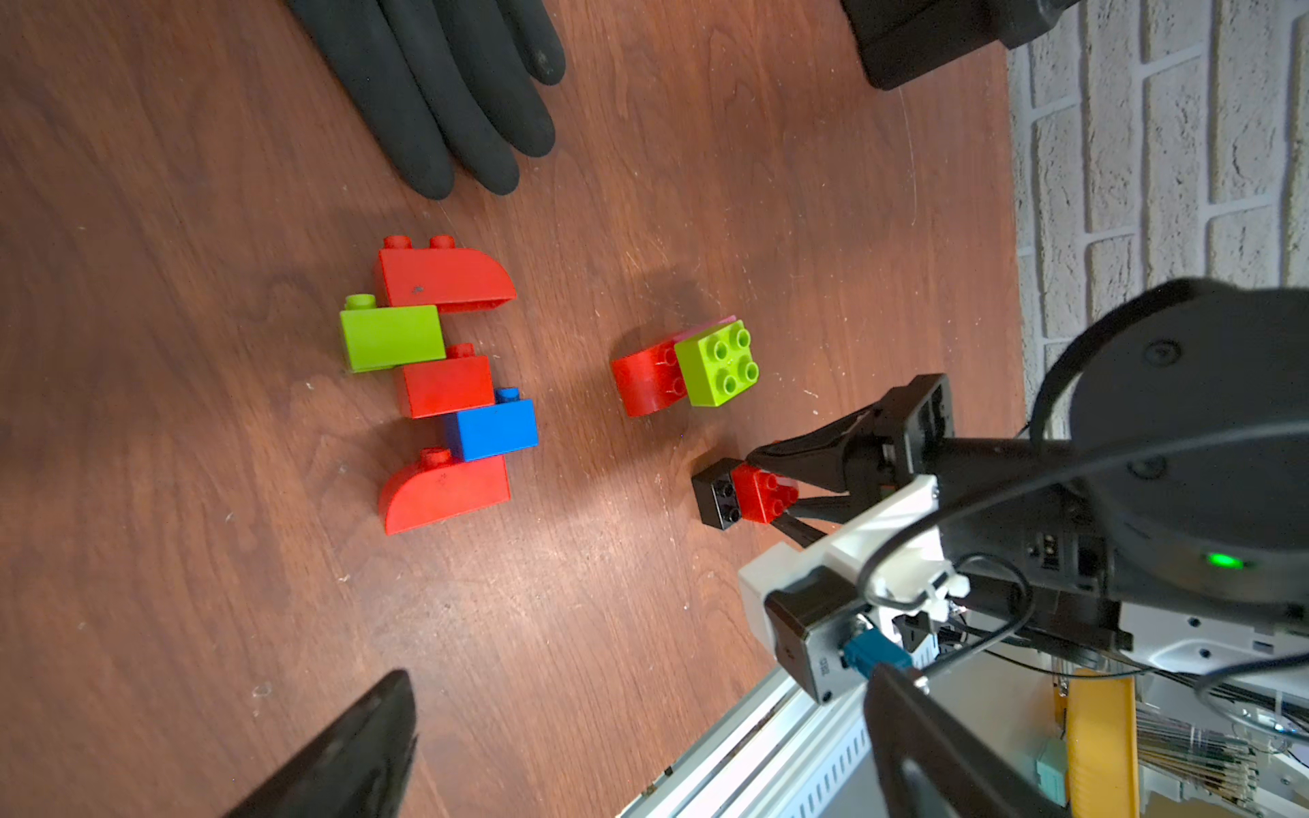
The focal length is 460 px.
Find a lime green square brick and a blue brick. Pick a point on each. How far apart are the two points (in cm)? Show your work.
Lime green square brick: pixel (718, 363), depth ~ 22.2 cm
Blue brick: pixel (491, 429), depth ~ 18.7 cm
Offset across the image ~ 10.2 cm
Depth offset = 22.2 - 18.7 = 3.5 cm
Total distance = sqrt(offset across the image**2 + depth offset**2) = sqrt(10.2**2 + 3.5**2) = 10.8 cm
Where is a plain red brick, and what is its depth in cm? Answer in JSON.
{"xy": [447, 388], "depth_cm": 17.8}
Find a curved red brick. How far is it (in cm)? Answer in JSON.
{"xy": [444, 279], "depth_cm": 17.5}
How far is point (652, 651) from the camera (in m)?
0.28
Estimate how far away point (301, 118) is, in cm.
17.3
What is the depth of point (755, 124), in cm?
31.0
